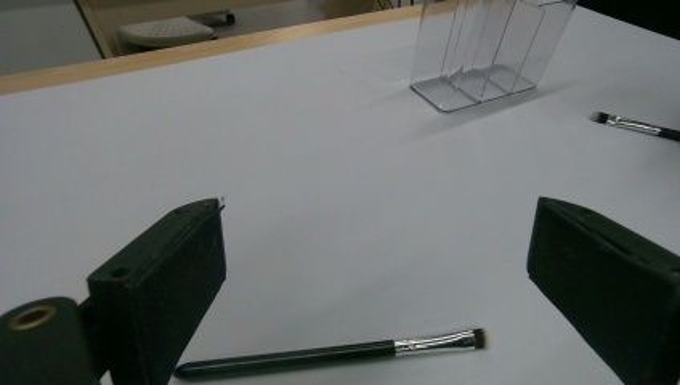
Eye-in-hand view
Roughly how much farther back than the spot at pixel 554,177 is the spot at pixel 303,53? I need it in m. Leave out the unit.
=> 0.138
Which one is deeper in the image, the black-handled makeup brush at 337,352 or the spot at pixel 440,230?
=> spot at pixel 440,230
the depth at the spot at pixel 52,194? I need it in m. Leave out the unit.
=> 0.234
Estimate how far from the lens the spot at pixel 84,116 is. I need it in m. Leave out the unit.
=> 0.301
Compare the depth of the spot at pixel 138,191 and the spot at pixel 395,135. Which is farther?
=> spot at pixel 395,135
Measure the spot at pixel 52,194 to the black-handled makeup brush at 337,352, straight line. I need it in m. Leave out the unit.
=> 0.219
